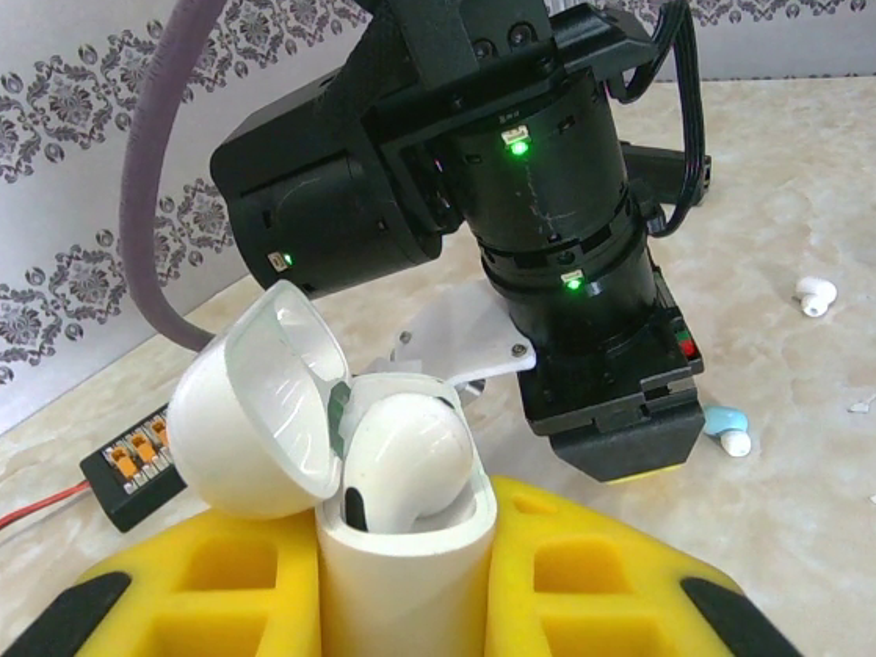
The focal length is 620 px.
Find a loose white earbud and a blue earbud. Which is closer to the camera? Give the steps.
Loose white earbud: pixel (814, 294), depth ≈ 34.0 cm
Blue earbud: pixel (726, 430), depth ≈ 28.5 cm
Depths: 28.5 < 34.0
Closer to the camera: blue earbud
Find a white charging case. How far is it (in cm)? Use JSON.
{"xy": [401, 587], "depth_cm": 6.3}
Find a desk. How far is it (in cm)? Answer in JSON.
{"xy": [817, 532], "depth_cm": 24.4}
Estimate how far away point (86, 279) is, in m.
0.510
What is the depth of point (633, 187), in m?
0.218
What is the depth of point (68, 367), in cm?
51.2
